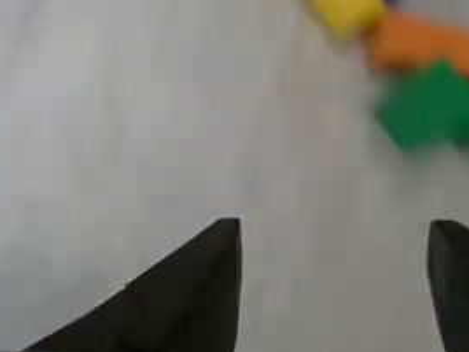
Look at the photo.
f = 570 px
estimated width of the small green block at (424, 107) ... 40 mm
